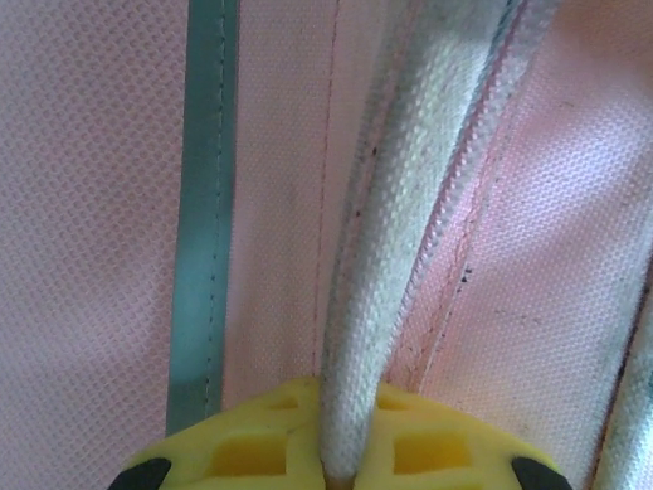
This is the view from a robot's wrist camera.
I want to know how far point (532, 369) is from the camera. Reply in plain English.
Looking through the camera, point (532, 369) is about 8.8 centimeters away.
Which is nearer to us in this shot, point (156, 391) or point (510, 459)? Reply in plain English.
Between point (156, 391) and point (510, 459), the one that comes first in depth is point (510, 459).
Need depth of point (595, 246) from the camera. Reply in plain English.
The estimated depth of point (595, 246) from the camera is 8.4 centimeters.
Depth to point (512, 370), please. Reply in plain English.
Looking through the camera, point (512, 370) is about 8.8 centimeters away.
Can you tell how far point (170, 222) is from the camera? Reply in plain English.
The estimated depth of point (170, 222) from the camera is 9.6 centimeters.
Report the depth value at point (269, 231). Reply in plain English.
The estimated depth of point (269, 231) from the camera is 9.6 centimeters.
